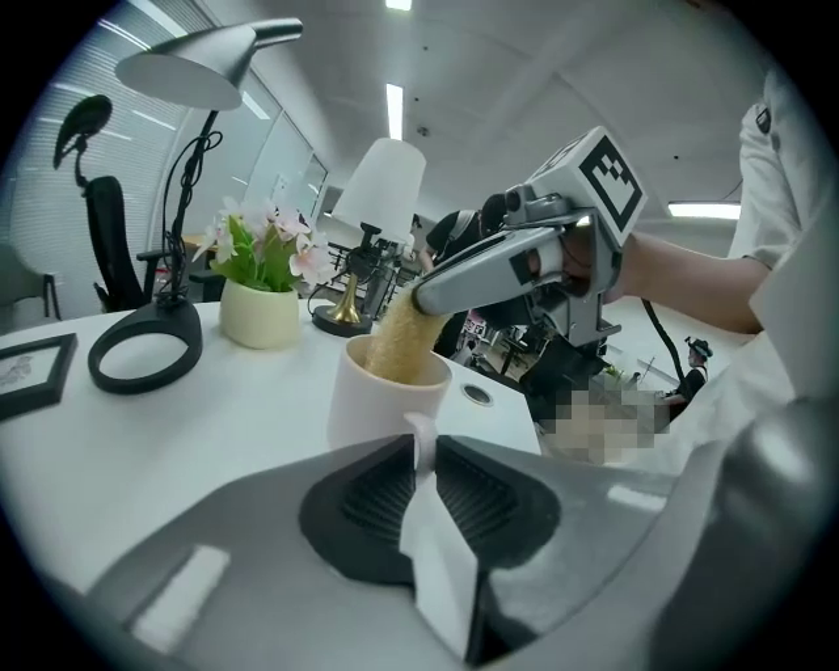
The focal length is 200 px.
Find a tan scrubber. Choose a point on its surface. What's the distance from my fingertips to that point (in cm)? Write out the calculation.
Where the fingertips would meet: pixel (434, 428), depth ≈ 11.0 cm
Tan scrubber: pixel (407, 336), depth ≈ 14.1 cm
Forward = object depth - fingertip depth = 14.1 - 11.0 = 3.1 cm
Right of the fingertips ≈ -1.8 cm
Down from the fingertips ≈ -5.4 cm
Straight-line distance = √(forward² + right² + down²) = √(3.1² + (-1.8)² + (-5.4)²) = 6.5 cm
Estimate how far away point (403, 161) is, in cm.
28.0
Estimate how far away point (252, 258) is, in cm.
20.4
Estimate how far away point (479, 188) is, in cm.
313.5
